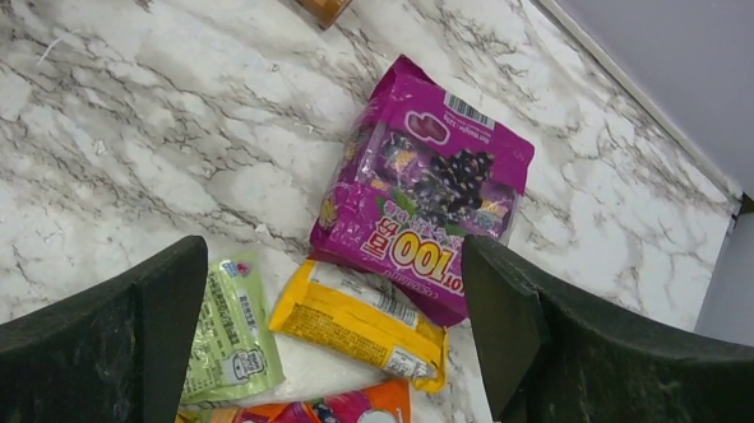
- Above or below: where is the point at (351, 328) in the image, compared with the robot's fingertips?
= below
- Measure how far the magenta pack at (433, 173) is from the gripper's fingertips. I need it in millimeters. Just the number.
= 218
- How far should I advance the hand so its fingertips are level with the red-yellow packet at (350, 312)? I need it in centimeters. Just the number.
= 6.7
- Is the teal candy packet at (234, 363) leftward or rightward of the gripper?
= left
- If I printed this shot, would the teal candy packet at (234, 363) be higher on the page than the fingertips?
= no
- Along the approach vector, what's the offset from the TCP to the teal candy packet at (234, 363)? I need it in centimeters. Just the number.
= 3.3
